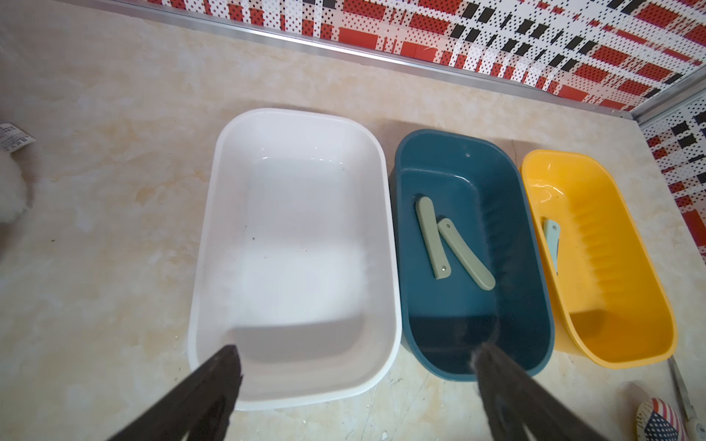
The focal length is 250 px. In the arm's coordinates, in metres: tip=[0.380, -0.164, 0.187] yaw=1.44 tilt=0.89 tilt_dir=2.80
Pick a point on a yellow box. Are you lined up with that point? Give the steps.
Yellow box: pixel (611, 308)
Where the gripper would land, going straight down: (314, 339)
Gap right in the image: about 0.406 m
Gap up in the image: about 0.030 m
Image right, in the arm's axes = (cos(yaw), sin(yaw)) = (cos(1.44), sin(1.44)) = (0.130, 0.991)
Image up, in the arm's axes = (-sin(yaw), cos(yaw)) = (-0.991, 0.130)
Move = gap right * image right + gap up * image up = 0.406 * (0.130, 0.991) + 0.030 * (-0.991, 0.130) = (0.023, 0.406) m
New position = tip + move = (0.380, -0.164) + (0.023, 0.406) = (0.403, 0.242) m
Length of the move = sqrt(0.023^2 + 0.406^2) = 0.407 m
Lined up (within 0.02 m)? 0.407 >= 0.02, so no
